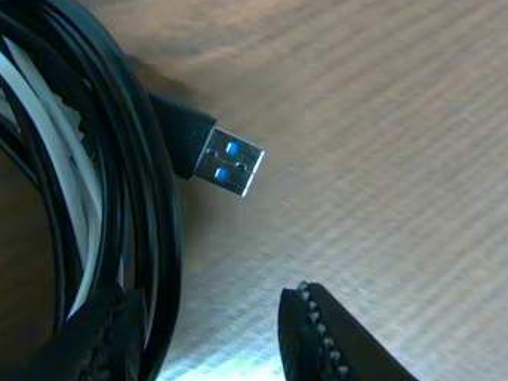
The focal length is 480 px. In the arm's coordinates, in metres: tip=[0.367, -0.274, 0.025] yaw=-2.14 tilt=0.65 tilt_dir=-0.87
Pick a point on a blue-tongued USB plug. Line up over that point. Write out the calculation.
Blue-tongued USB plug: pixel (230, 160)
Where the gripper would land: (183, 289)
Gap right in the image: about 0.010 m
Gap up in the image: about 0.033 m
Image right, in the arm's axes = (cos(yaw), sin(yaw)) = (cos(-2.14), sin(-2.14)) = (-0.539, -0.842)
Image up, in the arm's axes = (-sin(yaw), cos(yaw)) = (0.842, -0.539)
Move = gap right * image right + gap up * image up = 0.010 * (-0.539, -0.842) + 0.033 * (0.842, -0.539) = (0.022, -0.026) m
Target = tip + move = (0.367, -0.274) + (0.022, -0.026) = (0.389, -0.300) m
Distance to move = sqrt(0.022^2 + (-0.026)^2) = 0.034 m
Lined up before the move (within 0.02 m)? 0.034 >= 0.02, so no
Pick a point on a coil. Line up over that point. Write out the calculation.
Coil: pixel (159, 245)
Where the gripper would land: (183, 289)
Gap right in the image: about -0.009 m
Gap up in the image: about 0.013 m
Image right, in the arm's axes = (cos(yaw), sin(yaw)) = (cos(-2.14), sin(-2.14)) = (-0.539, -0.842)
Image up, in the arm's axes = (-sin(yaw), cos(yaw)) = (0.842, -0.539)
Move = gap right * image right + gap up * image up = -0.009 * (-0.539, -0.842) + 0.013 * (0.842, -0.539) = (0.016, 0.001) m
Target = tip + move = (0.367, -0.274) + (0.016, 0.001) = (0.383, -0.273) m
Distance to move = sqrt(0.016^2 + 0.001^2) = 0.016 m
Lined up before the move (within 0.02 m)? 0.016 < 0.02, so yes
